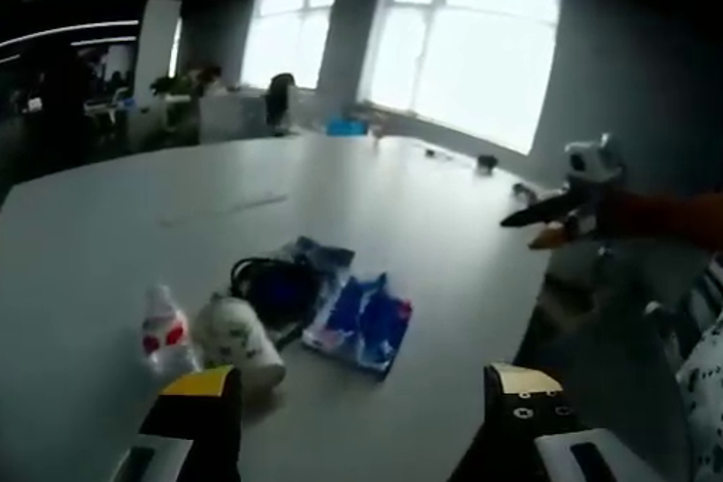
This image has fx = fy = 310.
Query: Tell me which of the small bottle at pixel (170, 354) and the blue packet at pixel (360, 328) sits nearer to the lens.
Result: the small bottle
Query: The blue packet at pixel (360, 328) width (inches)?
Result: around 4.0 inches
